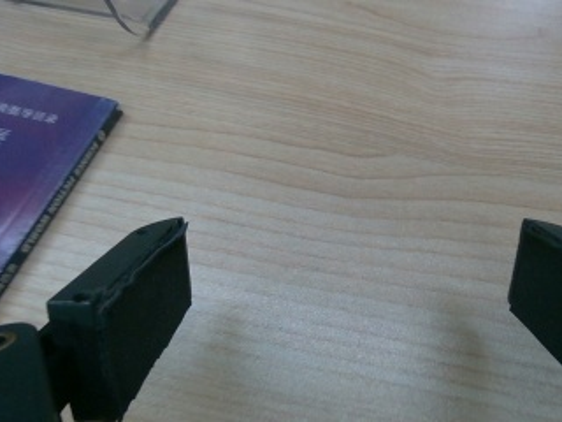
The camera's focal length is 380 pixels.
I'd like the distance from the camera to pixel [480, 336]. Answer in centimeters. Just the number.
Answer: 10.9
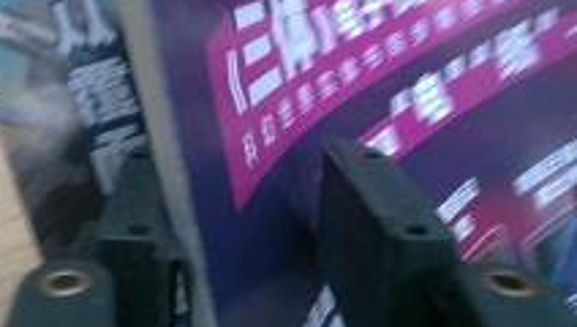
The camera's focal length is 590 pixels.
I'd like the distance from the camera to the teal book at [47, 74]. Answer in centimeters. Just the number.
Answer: 13.0
